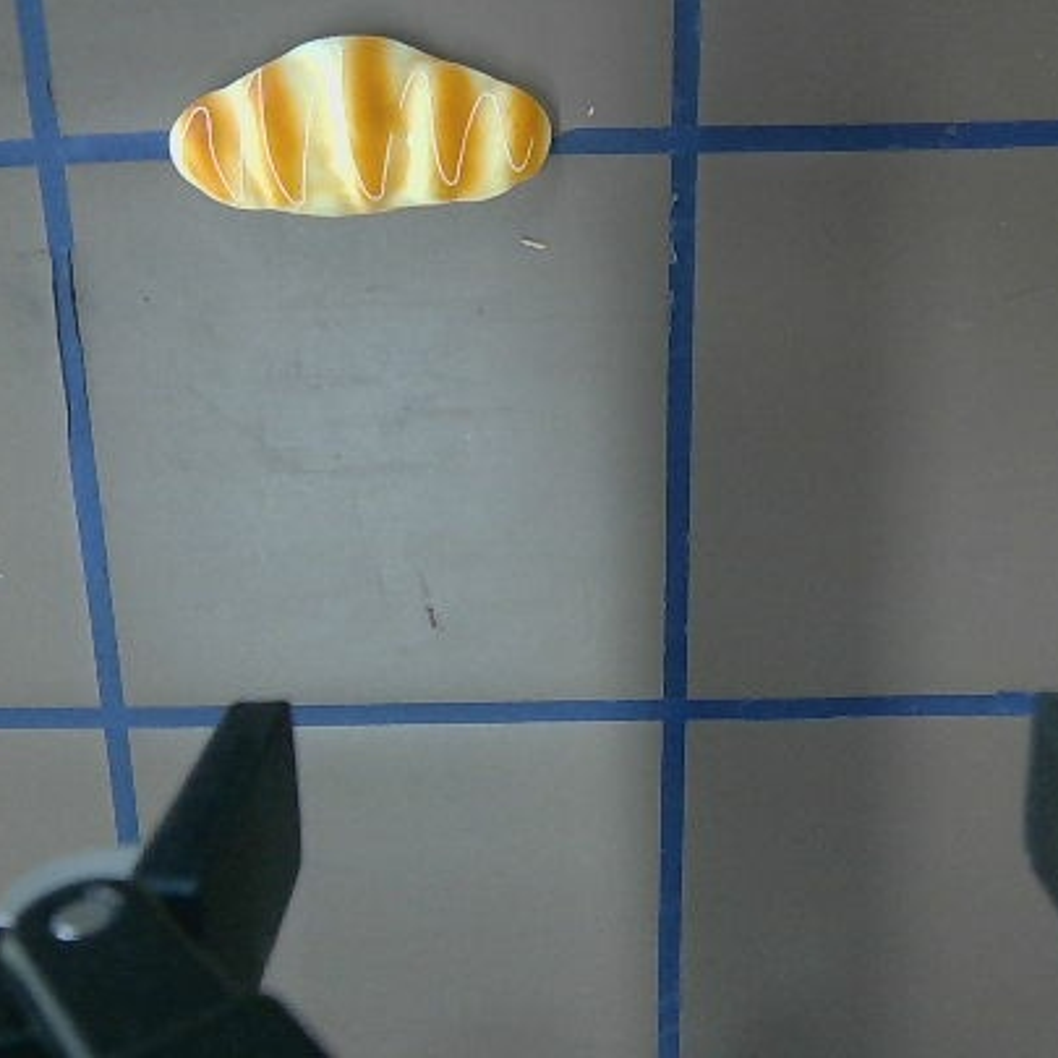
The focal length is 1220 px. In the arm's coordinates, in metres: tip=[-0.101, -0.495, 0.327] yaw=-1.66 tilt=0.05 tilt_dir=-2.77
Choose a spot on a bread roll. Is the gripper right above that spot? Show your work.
Bread roll: at (364, 134)
Where the gripper would land: (605, 319)
Offset right in the picture ≈ -0.084 m
Offset up in the picture ≈ 0.072 m
Picture right, in the arm's axes = (cos(yaw), sin(yaw)) = (cos(-1.66), sin(-1.66)) = (-0.089, -0.996)
Picture up, in the arm's axes = (-sin(yaw), cos(yaw)) = (0.996, -0.089)
Move = offset right * picture right + offset up * picture up = -0.084 * (-0.089, -0.996) + 0.072 * (0.996, -0.089) = (0.079, 0.077) m
New position = tip + move = (-0.101, -0.495) + (0.079, 0.077) = (-0.022, -0.418) m
Length of the move = sqrt(0.079^2 + 0.077^2) = 0.110 m
Lined up (within 0.02 m)? 0.110 >= 0.02, so no
